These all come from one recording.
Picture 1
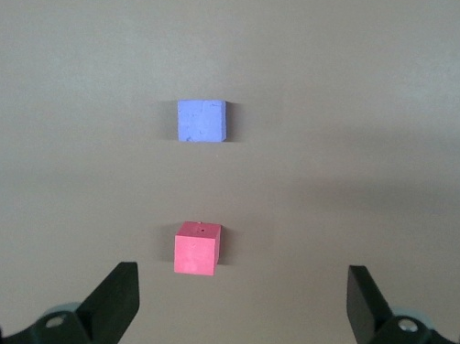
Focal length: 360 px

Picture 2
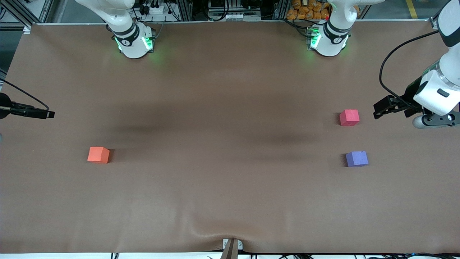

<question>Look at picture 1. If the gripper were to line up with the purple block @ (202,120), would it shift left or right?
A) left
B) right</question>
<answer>A</answer>
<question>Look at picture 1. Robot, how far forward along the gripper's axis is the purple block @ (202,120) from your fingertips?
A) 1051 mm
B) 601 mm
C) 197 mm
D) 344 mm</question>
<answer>D</answer>
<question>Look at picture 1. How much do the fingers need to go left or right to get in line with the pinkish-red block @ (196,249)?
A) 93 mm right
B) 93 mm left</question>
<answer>B</answer>
